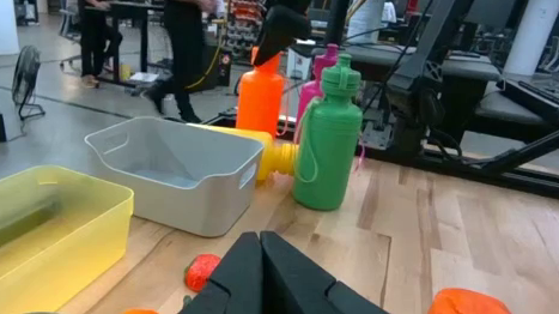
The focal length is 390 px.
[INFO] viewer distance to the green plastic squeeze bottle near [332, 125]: 46.8 centimeters
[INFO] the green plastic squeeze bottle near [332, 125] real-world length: 19.7 centimeters
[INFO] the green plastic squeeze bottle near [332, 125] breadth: 7.1 centimeters
